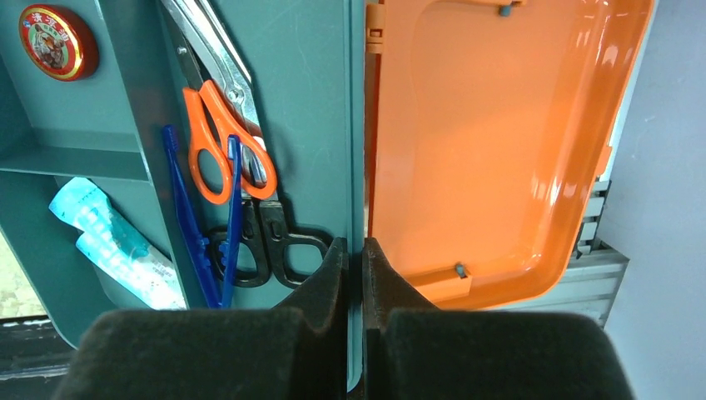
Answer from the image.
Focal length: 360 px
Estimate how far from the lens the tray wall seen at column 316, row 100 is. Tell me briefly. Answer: Approximately 127 millimetres.
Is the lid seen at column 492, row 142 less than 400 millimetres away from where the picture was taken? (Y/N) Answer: Y.
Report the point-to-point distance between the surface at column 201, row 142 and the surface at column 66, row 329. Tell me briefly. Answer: Best guess: 131 millimetres.
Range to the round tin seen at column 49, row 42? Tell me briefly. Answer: Around 130 millimetres.
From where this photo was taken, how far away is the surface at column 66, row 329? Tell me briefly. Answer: Estimated at 181 millimetres.
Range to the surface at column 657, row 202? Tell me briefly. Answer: It's roughly 329 millimetres from the lens.
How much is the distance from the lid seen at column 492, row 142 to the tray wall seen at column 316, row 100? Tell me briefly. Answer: About 145 millimetres apart.
